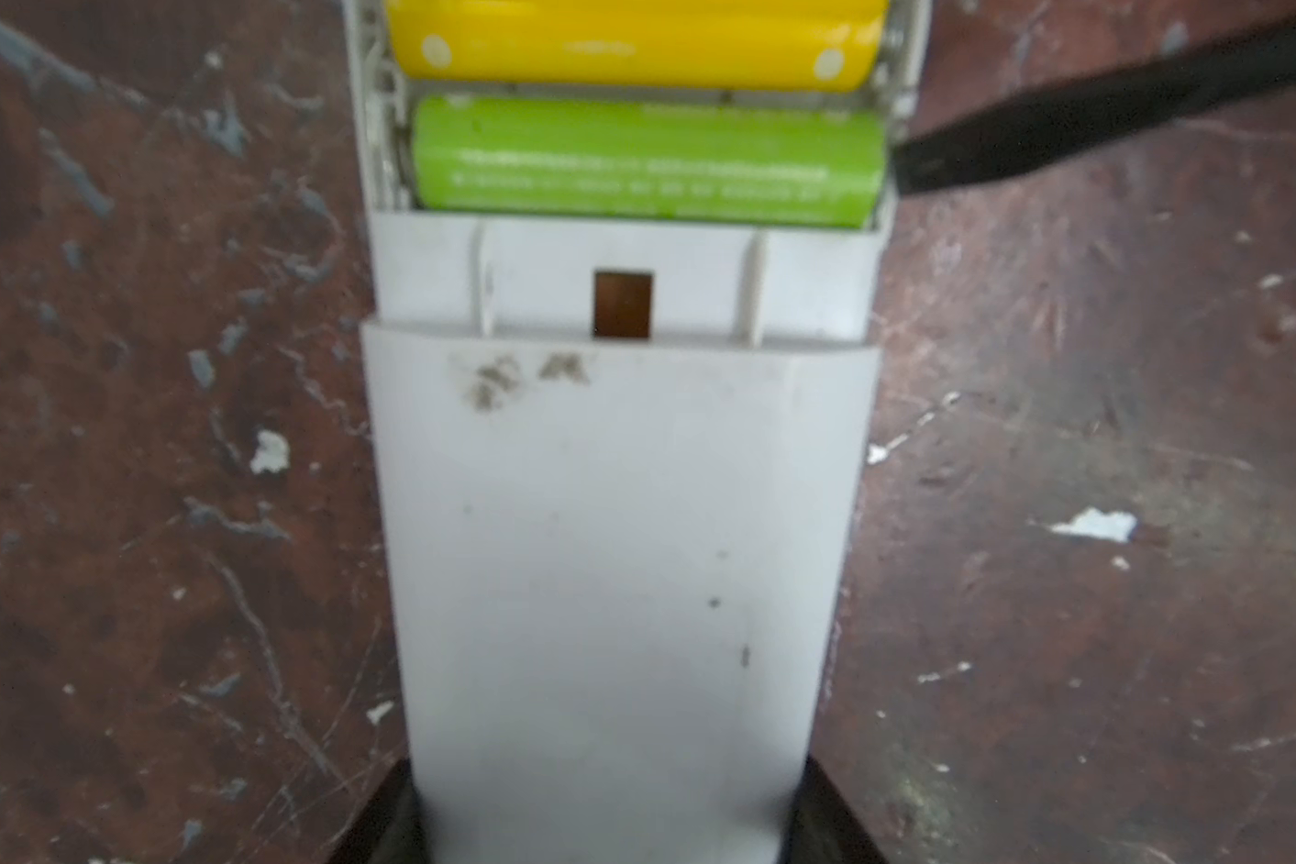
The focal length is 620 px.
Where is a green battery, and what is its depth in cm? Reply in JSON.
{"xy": [700, 162], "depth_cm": 5.7}
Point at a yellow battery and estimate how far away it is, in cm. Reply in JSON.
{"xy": [577, 14], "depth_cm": 5.4}
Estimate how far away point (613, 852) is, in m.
0.083
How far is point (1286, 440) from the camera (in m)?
0.081
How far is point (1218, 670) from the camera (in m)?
0.094
